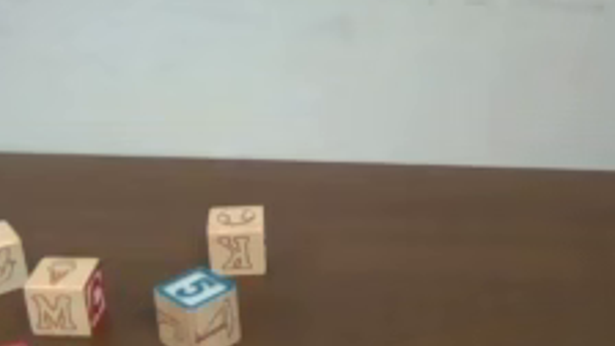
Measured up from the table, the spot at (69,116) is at 0.029 m.
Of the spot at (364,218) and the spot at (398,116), the spot at (364,218) is lower.
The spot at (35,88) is 0.050 m above the table.
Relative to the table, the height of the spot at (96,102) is 0.040 m.
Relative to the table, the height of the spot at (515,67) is 0.072 m.
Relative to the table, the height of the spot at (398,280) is 0.000 m.
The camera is 0.254 m above the table.
